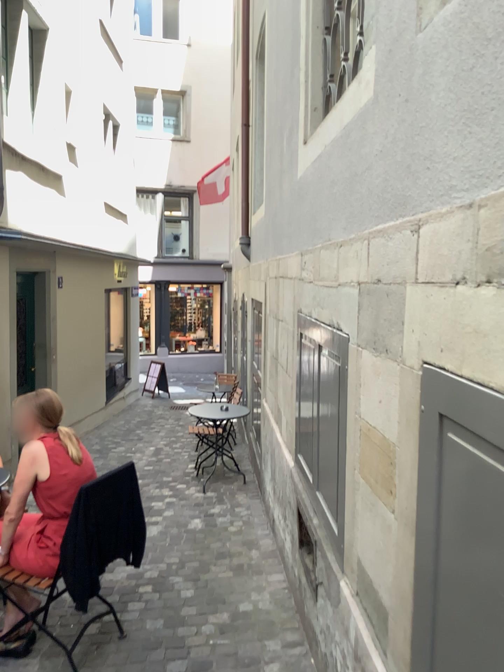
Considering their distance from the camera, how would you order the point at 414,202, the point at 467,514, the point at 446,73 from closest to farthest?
the point at 467,514
the point at 446,73
the point at 414,202

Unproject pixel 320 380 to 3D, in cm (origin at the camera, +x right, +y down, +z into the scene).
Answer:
(29, 20, 244)

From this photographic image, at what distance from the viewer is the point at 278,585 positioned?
3178 millimetres

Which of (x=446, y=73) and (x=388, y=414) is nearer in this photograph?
(x=446, y=73)

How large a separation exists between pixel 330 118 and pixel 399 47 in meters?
0.86

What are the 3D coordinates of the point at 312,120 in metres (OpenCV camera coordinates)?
(0.30, -1.08, 2.83)

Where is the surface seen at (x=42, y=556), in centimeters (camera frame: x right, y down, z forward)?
(-95, 100, 250)

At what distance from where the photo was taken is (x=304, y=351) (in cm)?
285

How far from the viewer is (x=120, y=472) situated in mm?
2605

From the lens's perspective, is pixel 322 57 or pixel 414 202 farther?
pixel 322 57

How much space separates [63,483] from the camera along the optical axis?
97.6 inches

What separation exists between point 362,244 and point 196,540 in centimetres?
287

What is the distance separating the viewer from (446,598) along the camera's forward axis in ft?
3.77

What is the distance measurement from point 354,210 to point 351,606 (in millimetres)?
1326

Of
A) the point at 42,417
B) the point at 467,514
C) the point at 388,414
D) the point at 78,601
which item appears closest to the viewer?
the point at 467,514

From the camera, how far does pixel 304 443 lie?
280 cm

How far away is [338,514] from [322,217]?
4.04 ft

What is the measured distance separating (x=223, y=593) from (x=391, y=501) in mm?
2003

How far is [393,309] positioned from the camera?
1.48 m

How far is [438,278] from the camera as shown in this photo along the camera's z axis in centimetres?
118

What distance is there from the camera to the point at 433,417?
121cm

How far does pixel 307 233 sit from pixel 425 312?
162 centimetres

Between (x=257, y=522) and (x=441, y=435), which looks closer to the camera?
(x=441, y=435)
